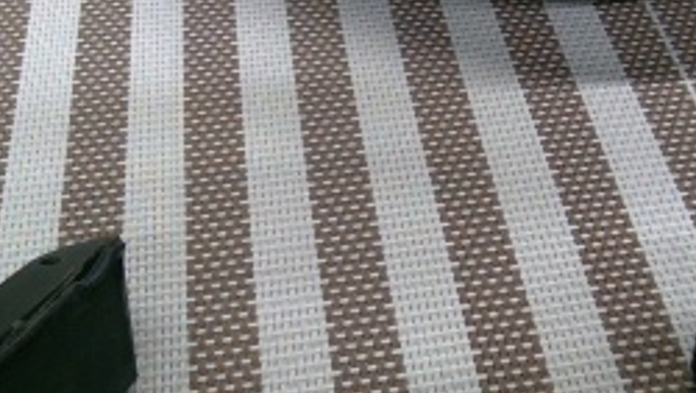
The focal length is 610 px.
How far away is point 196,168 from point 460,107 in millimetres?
53

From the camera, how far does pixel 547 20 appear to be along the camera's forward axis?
13.3 centimetres

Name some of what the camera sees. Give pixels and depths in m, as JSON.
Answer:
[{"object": "mat", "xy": [354, 199], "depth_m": 0.111}]

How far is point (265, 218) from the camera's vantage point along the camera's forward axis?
0.358 feet

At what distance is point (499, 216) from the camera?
0.357 feet

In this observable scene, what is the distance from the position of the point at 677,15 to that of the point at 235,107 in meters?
0.098

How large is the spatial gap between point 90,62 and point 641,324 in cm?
11.8

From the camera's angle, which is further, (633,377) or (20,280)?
(633,377)

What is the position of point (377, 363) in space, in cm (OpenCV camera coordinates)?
(0.5, 2.7, 9.6)

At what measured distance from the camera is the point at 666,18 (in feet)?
0.436

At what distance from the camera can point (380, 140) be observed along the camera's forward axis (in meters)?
0.117

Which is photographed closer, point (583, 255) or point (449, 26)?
point (583, 255)

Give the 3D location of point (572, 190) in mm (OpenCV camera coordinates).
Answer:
(42, -1, 111)

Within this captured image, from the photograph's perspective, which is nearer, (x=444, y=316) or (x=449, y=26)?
(x=444, y=316)

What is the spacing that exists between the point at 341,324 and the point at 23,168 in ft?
0.223

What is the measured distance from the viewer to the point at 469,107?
121 mm

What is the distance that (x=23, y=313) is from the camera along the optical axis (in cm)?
6.5

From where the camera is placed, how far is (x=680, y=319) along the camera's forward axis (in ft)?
0.323
